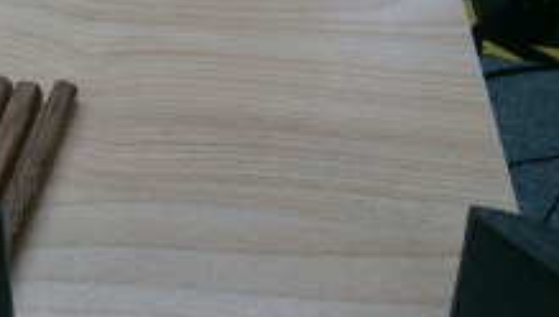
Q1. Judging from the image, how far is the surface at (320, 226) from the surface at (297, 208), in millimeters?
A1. roughly 7 millimeters

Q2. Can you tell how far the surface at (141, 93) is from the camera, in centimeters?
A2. Somewhere near 14.9 centimeters.

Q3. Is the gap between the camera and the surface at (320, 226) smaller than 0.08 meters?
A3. No

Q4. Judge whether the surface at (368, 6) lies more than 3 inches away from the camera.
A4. Yes

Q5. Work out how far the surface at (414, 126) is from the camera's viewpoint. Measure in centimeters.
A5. 15.7 centimeters, roughly.

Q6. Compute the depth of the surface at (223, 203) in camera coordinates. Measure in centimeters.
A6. 13.1 centimeters.

